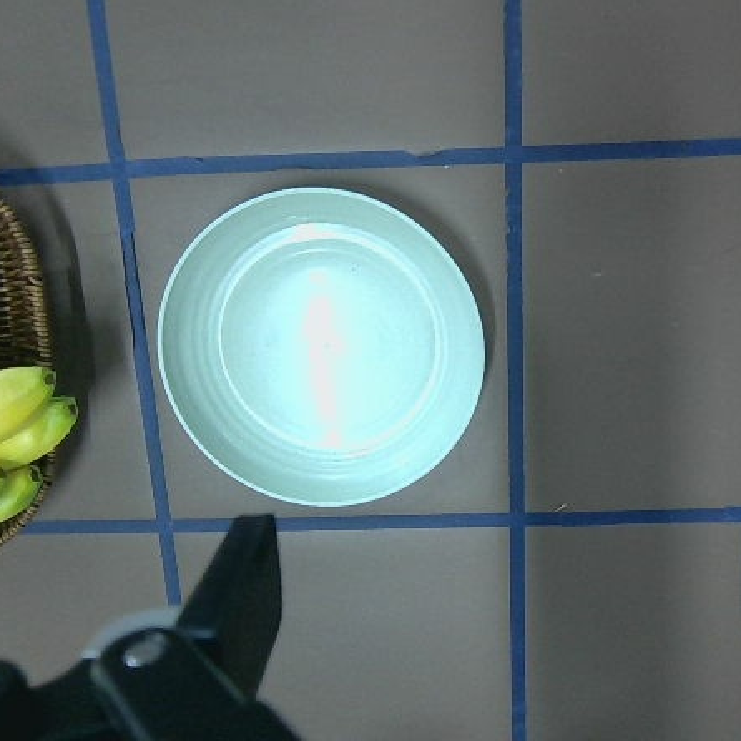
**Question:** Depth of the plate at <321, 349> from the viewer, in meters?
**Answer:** 0.484 meters.

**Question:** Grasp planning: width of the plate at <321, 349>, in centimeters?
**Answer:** 19.6 centimeters.

